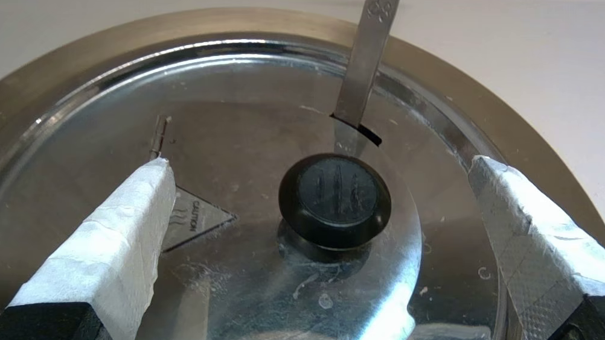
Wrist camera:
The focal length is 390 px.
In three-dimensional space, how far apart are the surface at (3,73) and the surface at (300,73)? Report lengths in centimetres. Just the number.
16.2

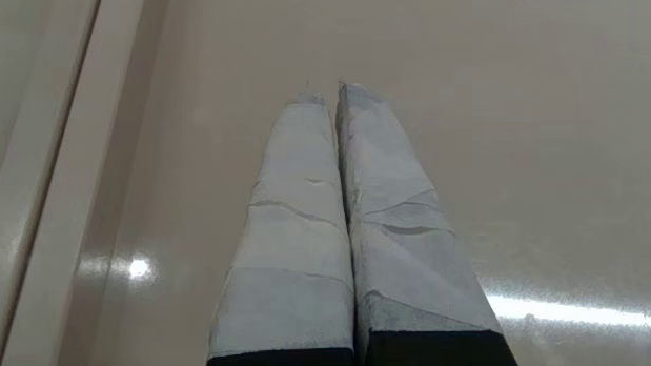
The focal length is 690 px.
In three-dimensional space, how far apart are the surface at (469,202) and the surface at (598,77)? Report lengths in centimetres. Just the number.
7.3

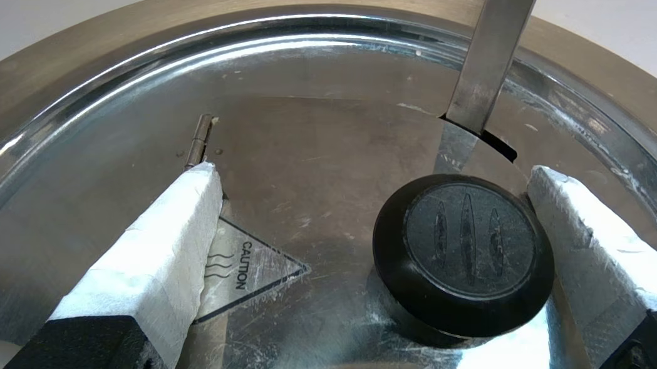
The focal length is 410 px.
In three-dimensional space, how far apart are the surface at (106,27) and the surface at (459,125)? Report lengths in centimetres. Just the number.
14.5

